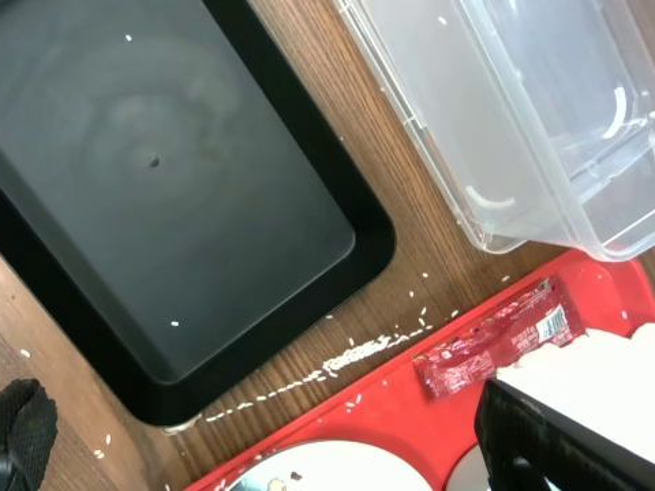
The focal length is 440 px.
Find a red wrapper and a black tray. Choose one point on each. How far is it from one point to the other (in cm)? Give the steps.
Red wrapper: at (535, 321), depth ≈ 31.9 cm
Black tray: at (111, 120), depth ≈ 27.4 cm
Gap across the image ≈ 32.1 cm
Depth gap = 31.9 − 27.4 = 4.5 cm
Distance = √(gap across the image² + depth gap²) = √(32.1² + 4.5²) = 32.4 cm
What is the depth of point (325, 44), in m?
0.296
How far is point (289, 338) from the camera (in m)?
0.279
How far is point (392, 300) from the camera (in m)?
0.315
